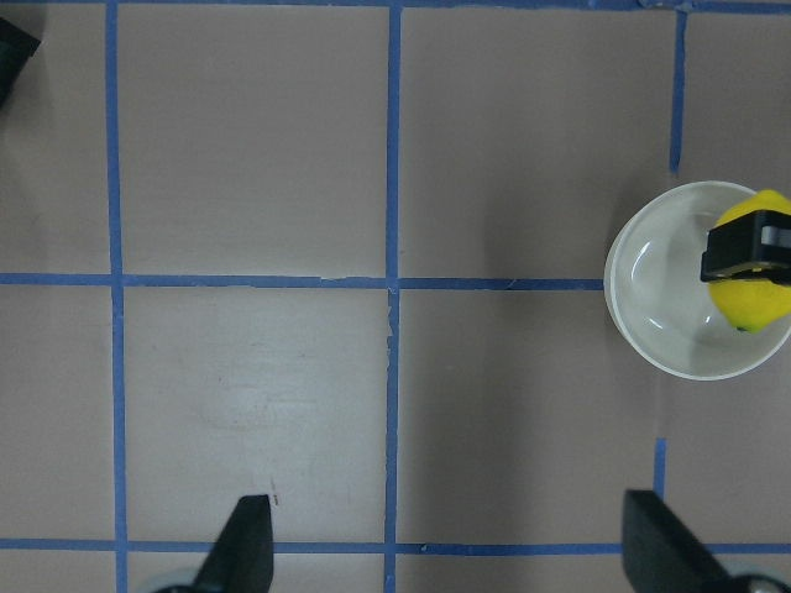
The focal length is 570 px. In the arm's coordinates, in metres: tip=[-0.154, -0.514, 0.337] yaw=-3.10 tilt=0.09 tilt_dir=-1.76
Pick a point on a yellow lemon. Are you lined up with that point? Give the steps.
Yellow lemon: pixel (750, 303)
Spot straight below the gripper: (408, 355)
Error right in the picture ~ 0.231 m
Error up in the picture ~ 0.044 m
Picture right, in the arm's axes = (cos(yaw), sin(yaw)) = (cos(-3.10), sin(-3.10)) = (-0.999, -0.042)
Picture up, in the arm's axes = (-sin(yaw), cos(yaw)) = (0.042, -0.999)
Move = error right * picture right + error up * picture up = 0.231 * (-0.999, -0.042) + 0.044 * (0.042, -0.999) = (-0.229, -0.054) m
New position = tip + move = (-0.154, -0.514) + (-0.229, -0.054) = (-0.383, -0.568) m
Length of the move = sqrt((-0.229)**2 + (-0.054)**2) = 0.235 m
Lined up (within 0.02 m)? 0.235 >= 0.02, so no
